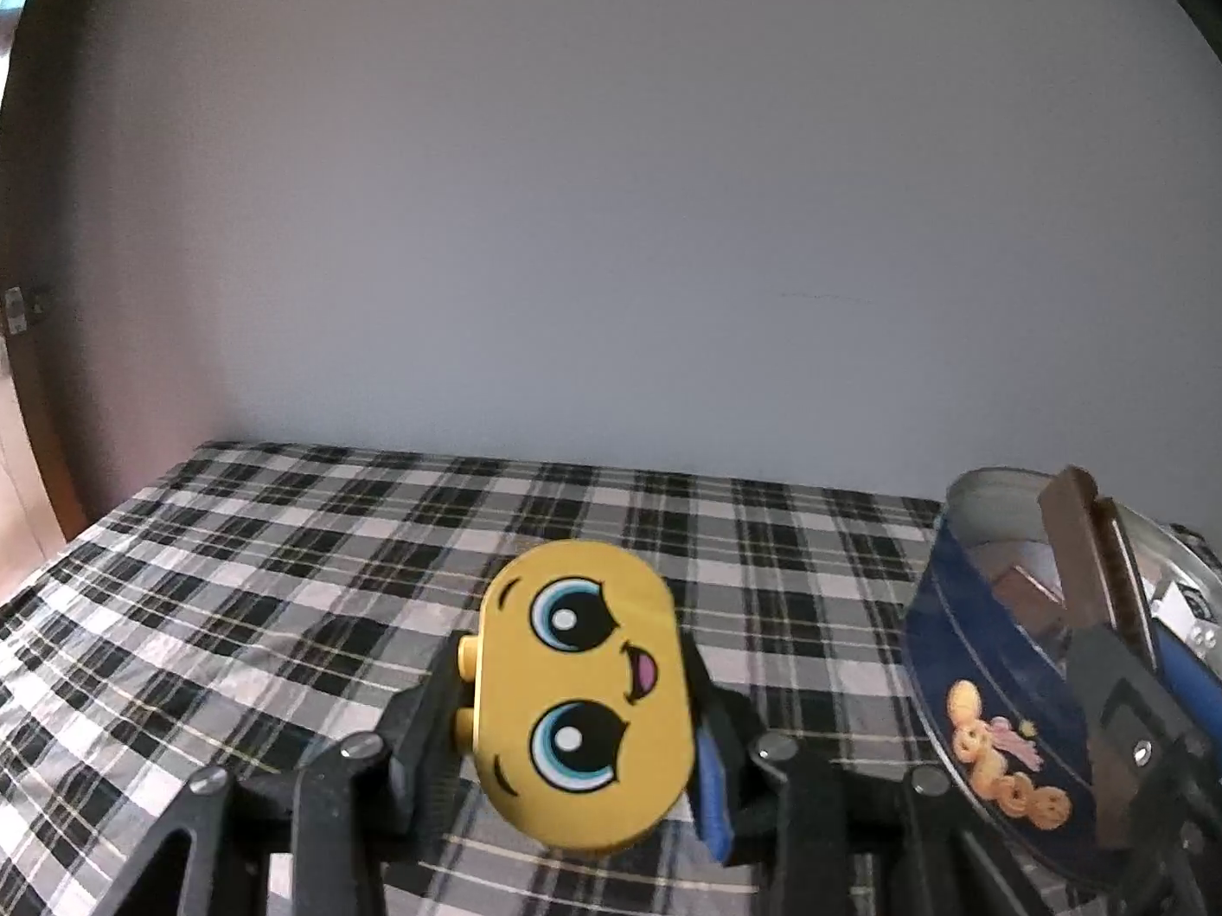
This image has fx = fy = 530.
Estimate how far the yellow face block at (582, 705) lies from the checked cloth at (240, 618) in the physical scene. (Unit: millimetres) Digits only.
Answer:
232
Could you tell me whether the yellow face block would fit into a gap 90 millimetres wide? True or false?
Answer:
True
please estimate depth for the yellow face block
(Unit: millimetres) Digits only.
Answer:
87
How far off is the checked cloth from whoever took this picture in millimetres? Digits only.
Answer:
238
